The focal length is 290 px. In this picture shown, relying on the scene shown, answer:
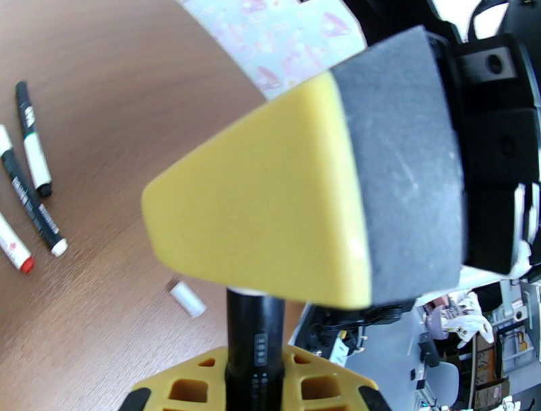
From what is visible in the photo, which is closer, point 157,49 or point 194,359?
point 194,359

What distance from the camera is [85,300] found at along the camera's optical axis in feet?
0.662

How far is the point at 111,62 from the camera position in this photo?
0.306 metres

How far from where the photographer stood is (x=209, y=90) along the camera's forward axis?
1.395 ft

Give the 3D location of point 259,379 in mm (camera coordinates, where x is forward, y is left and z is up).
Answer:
(65, -1, -43)

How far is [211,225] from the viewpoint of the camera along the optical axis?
0.044 meters

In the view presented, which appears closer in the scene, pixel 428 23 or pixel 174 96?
pixel 428 23

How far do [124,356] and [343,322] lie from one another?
0.290 m

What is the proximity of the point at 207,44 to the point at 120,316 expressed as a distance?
49.7cm

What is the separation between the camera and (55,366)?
157 millimetres

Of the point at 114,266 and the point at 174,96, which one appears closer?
the point at 114,266

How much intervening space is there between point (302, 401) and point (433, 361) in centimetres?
86.2

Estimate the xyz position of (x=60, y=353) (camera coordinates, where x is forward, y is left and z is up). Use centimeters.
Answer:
(16.6, 15.9, -11.3)

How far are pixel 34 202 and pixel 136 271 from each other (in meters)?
0.117

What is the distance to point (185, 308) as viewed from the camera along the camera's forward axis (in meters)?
0.264

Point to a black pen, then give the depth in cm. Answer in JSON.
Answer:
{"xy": [253, 324], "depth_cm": 6.5}

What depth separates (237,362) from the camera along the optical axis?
6.6 centimetres

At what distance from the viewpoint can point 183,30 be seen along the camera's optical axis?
1.471 ft
